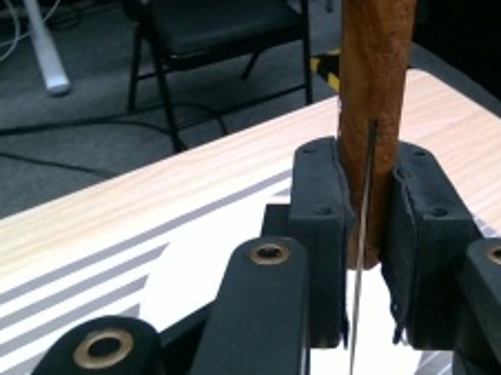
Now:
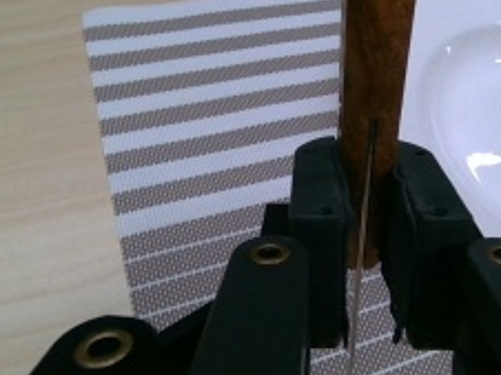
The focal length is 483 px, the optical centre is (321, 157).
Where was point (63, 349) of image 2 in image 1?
on the gripper
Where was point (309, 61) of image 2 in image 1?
[114, 296]
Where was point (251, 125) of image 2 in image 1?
hidden
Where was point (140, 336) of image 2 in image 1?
on the gripper
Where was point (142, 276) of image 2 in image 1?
out of view
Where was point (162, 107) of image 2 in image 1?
out of view
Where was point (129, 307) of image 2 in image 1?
out of view
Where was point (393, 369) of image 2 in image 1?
out of view
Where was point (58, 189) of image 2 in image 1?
out of view
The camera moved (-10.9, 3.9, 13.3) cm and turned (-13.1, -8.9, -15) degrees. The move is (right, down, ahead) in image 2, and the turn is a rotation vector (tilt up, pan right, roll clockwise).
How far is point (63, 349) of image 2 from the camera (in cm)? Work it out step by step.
Same point in image 1: it moves with the camera, so can't triangulate
Depth ≈ 5.7 cm
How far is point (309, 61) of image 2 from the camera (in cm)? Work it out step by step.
Same point in image 1: (114, 296)
Lens distortion: small
With the camera's turn undone = (114, 296) rotated by (13.1, 8.9, 15) degrees = (189, 135)
Parallax in x = 189 − 309 = -120 px
Pixels from centre = 189 − 321 = -132 px
Depth = (focal length × move right − pixels from centre × move ahead) / parallax = (483 × (-10.9) − (-132) × 13.3) / (-120) = (-5264.7 − (-1755.6)) / (-120) = -3509.1 / (-120) = 29.2 cm
